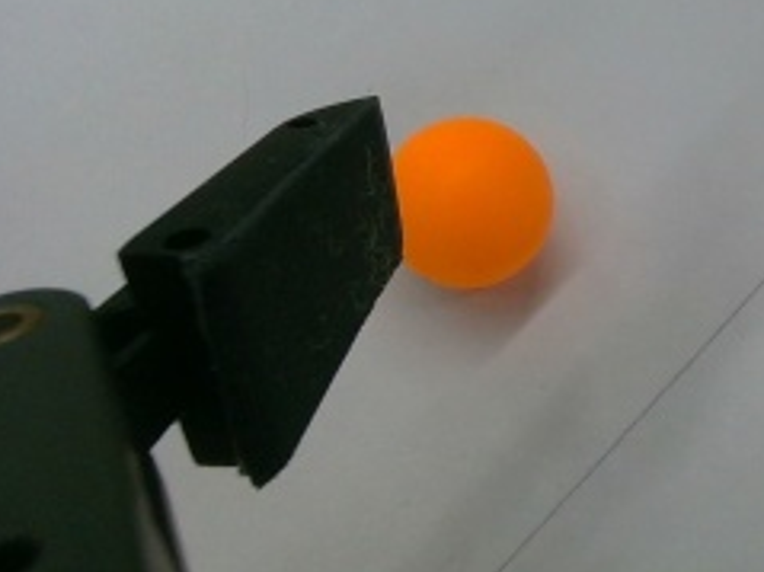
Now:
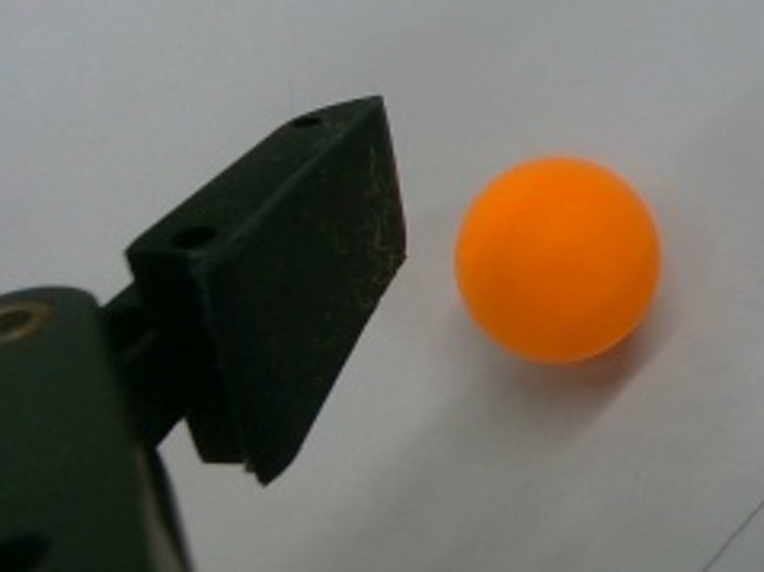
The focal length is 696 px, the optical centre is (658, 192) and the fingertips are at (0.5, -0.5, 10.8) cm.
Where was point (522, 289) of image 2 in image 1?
[431, 222]
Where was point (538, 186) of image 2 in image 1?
[447, 142]
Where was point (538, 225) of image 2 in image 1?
[449, 175]
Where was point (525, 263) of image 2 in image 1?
[434, 201]
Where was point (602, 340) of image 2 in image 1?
[503, 269]
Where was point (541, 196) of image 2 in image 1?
[449, 149]
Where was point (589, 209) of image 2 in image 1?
[494, 162]
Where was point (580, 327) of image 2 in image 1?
[481, 252]
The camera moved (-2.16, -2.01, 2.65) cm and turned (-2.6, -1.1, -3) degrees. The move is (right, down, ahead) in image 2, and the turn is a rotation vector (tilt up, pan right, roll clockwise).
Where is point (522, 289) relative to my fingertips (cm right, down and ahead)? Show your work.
Same point in image 1: (431, 222)
Lens distortion: small
Corrected for the turn = (431, 222) rotated by (2.6, 1.1, 3) degrees = (445, 179)
Shift in y = 179 − 289 = -110 px
Pixels from centre = 179 − 192 = -13 px
Depth = (focal length × move down − pixels from centre × move ahead) / shift = (696 × (-2.01) − (-13) × 2.65) / (-110) = (-1398.96 − (-34.45)) / (-110) = -1364.51 / (-110) = 12.4 cm
Right of the camera = (x − centre x) × depth / focal length = (522 − 658) × 12.4 / 696 = -2.4 cm
Down from the camera = (y − centre y) × depth / focal length = (289 − 192) × 12.4 / 696 = 1.7 cm
Offset = (right, down, depth) − fingertips = (-2.4, 1.7, 12.4) − (0.5, -0.5, 10.8) = (-2.9, 2.2, 1.6) cm
Would the fingertips close on that exact spot? no
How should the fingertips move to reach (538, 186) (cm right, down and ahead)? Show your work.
Same point in image 1: (447, 142)
Lens distortion: small
Corrected for the turn = (447, 142) rotated by (2.6, 1.1, 3) degrees = (464, 100)
Shift in y = 100 − 186 = -86 px
Pixels from centre = 100 − 192 = -92 px
Depth = (focal length × move down − pixels from centre × move ahead) / shift = (696 × (-2.01) − (-92) × 2.65) / (-86) = (-1398.96 − (-243.8)) / (-86) = -1155.16 / (-86) = 13.4 cm
Right of the camera = (x − centre x) × depth / focal length = (538 − 658) × 13.4 / 696 = -2.3 cm
Down from the camera = (y − centre y) × depth / focal length = (186 − 192) × 13.4 / 696 = -0.1 cm
Offset = (right, down, depth) − fingertips = (-2.3, -0.1, 13.4) − (0.5, -0.5, 10.8) = (-2.8, 0.4, 2.6) cm
Would the fingertips close on that exact spot? no
